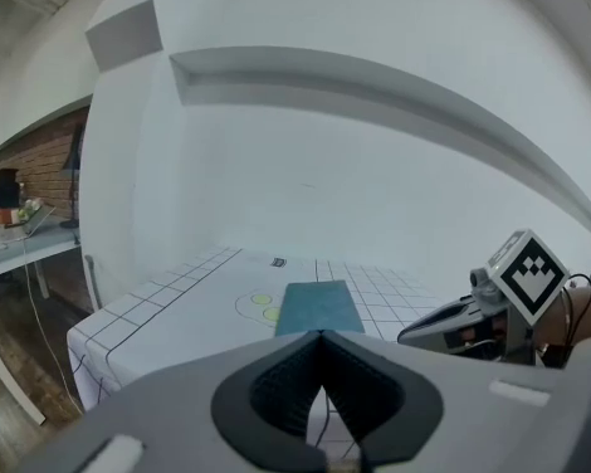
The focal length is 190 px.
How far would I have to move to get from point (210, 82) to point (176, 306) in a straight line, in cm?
84.9
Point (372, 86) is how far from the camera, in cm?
60.1
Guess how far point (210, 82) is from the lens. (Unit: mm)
655
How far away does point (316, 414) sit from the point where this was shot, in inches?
6.8
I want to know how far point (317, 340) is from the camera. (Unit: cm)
9.2
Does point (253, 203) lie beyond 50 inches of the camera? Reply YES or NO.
NO
